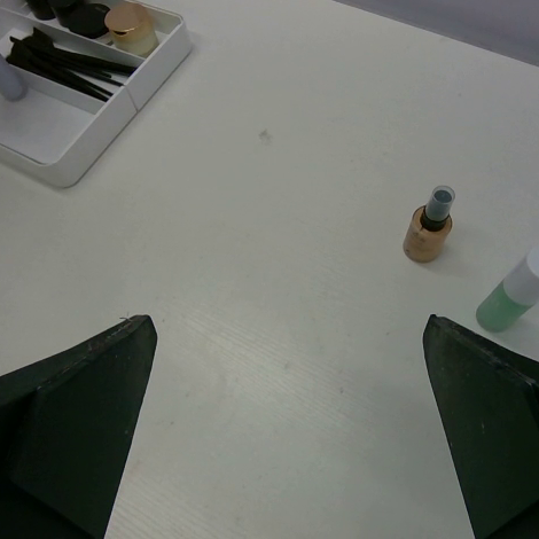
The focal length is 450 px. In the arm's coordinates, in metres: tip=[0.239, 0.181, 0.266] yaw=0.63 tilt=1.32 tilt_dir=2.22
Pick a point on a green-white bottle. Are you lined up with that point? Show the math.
Green-white bottle: pixel (520, 289)
Going straight down, the gripper lands at: (306, 425)
Gap right in the picture ≈ 0.165 m
Gap up in the picture ≈ 0.087 m
Picture right, in the arm's axes = (cos(yaw), sin(yaw)) = (cos(0.63), sin(0.63)) = (0.808, 0.589)
Picture up, in the arm's axes = (-sin(yaw), cos(yaw)) = (-0.589, 0.808)
Move = gap right × picture right + gap up × picture up = 0.165 × (0.808, 0.589) + 0.087 × (-0.589, 0.808) = (0.082, 0.167) m
New position = tip + move = (0.239, 0.181) + (0.082, 0.167) = (0.321, 0.348) m
Distance to move = √(0.082² + 0.167²) = 0.186 m
Lined up (within 0.02 m)? 0.186 ≥ 0.02, so no
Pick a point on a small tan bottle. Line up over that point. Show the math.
Small tan bottle: pixel (429, 227)
Going straight down, the gripper lands at: (306, 425)
Gap right in the picture ≈ 0.114 m
Gap up in the picture ≈ 0.161 m
Picture right, in the arm's axes = (cos(yaw), sin(yaw)) = (cos(0.63), sin(0.63)) = (0.808, 0.589)
Picture up, in the arm's axes = (-sin(yaw), cos(yaw)) = (-0.589, 0.808)
Move = gap right × picture right + gap up × picture up = 0.114 × (0.808, 0.589) + 0.161 × (-0.589, 0.808) = (-0.003, 0.197) m
New position = tip + move = (0.239, 0.181) + (-0.003, 0.197) = (0.236, 0.378) m
Distance to move = √((-0.003)² + 0.197²) = 0.197 m
Lined up already (within 0.02 m)? 0.197 ≥ 0.02, so no
